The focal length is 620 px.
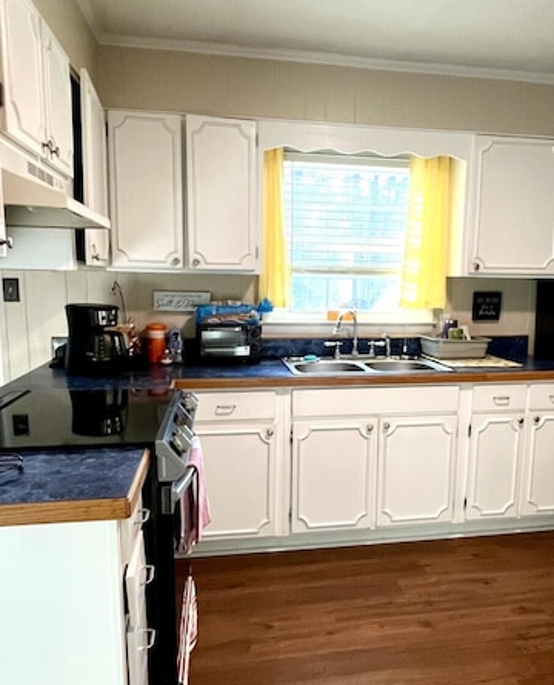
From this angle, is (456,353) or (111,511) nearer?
(111,511)

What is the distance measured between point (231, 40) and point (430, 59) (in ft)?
3.36

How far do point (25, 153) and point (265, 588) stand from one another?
6.24 feet

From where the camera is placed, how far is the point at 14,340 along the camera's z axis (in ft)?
9.35

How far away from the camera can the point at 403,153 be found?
3.45 m

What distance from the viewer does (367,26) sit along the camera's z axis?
9.87 ft

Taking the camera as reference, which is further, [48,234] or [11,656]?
[48,234]

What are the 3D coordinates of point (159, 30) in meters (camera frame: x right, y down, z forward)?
(-0.54, -1.44, 3.16)

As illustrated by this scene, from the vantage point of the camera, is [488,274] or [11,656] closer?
[11,656]

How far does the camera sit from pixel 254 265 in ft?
10.7

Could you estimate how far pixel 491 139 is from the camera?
3.44 m

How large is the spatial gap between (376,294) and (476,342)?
0.65 m

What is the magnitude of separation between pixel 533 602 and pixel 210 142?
2.63m

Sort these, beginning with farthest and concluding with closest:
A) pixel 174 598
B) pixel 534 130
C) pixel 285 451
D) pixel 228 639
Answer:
1. pixel 534 130
2. pixel 285 451
3. pixel 228 639
4. pixel 174 598

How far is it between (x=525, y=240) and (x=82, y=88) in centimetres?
235

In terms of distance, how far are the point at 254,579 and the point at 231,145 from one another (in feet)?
6.94

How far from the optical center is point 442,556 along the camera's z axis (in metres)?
2.96

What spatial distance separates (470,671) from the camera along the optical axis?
2014 millimetres

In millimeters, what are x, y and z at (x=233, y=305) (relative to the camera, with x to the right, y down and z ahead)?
(-224, -180, 3363)

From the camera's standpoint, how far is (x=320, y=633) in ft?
7.49

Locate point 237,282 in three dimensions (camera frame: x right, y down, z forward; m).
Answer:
(-0.21, -0.31, 3.52)

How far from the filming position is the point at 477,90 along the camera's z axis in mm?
3514

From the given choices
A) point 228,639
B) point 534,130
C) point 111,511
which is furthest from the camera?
point 534,130
